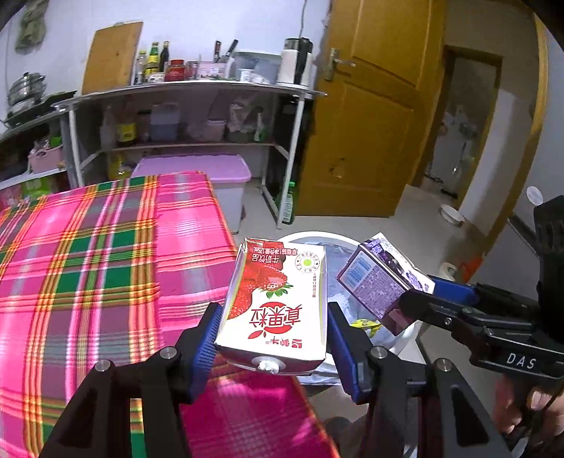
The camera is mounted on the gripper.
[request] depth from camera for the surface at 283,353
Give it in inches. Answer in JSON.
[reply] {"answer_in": 3.4}
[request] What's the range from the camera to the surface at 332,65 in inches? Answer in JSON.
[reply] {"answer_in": 36.0}
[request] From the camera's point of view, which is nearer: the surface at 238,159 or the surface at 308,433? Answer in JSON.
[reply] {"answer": "surface at 308,433"}
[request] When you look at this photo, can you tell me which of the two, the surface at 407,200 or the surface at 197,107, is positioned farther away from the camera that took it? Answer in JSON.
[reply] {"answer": "surface at 407,200"}
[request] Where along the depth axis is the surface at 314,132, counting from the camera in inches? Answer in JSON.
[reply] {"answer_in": 44.0}
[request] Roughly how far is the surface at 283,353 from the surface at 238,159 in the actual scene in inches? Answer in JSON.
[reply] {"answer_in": 45.0}
